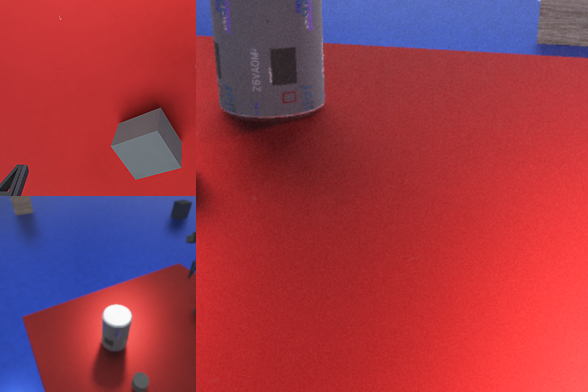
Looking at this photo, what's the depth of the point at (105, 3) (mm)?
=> I'd say 177 millimetres.
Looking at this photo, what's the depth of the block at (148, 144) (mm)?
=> I'd say 192 millimetres.
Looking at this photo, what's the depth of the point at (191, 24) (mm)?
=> I'd say 168 millimetres.
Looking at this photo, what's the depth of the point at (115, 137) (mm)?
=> I'd say 210 millimetres.
